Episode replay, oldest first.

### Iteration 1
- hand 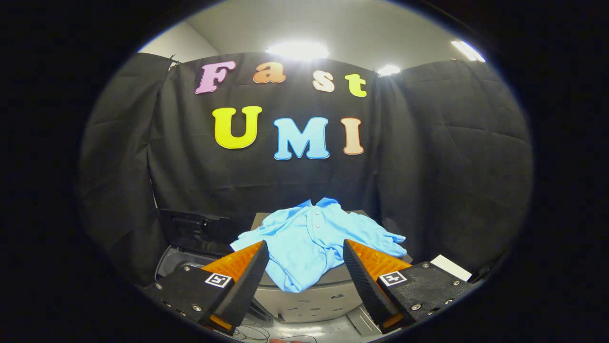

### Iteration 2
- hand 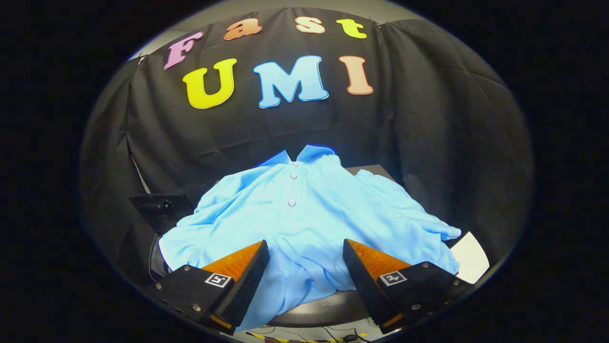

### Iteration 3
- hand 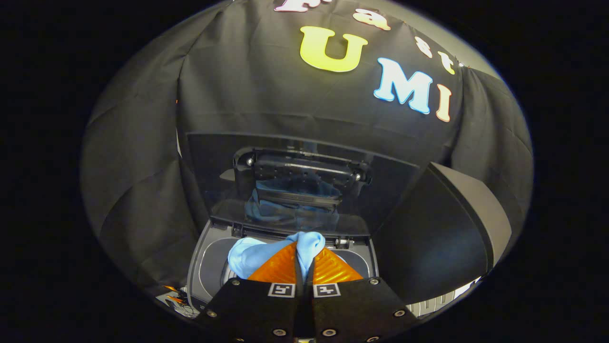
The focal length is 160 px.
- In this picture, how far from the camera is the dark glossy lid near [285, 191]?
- 254 millimeters
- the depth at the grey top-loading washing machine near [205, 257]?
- 225 millimeters
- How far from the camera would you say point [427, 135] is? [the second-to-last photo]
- 604 millimeters
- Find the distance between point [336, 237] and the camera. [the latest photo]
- 332 millimeters
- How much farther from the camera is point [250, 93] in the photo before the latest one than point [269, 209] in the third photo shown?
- 349 millimeters
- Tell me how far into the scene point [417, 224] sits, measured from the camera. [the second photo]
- 133 millimeters
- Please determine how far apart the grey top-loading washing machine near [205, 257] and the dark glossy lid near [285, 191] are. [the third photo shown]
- 239 millimeters
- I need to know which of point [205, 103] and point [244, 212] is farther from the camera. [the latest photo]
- Point [205, 103]
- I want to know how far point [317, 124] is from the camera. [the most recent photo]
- 654 millimeters
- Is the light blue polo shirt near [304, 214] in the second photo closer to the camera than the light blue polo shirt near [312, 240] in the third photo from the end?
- Yes
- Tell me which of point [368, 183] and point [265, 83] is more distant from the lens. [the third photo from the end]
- Point [368, 183]
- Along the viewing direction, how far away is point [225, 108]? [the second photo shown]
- 640 millimeters
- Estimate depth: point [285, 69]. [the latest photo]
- 493 millimeters
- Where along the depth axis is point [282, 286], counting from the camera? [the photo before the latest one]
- 108 millimeters
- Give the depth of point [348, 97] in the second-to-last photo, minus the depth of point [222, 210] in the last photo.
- 417 millimeters
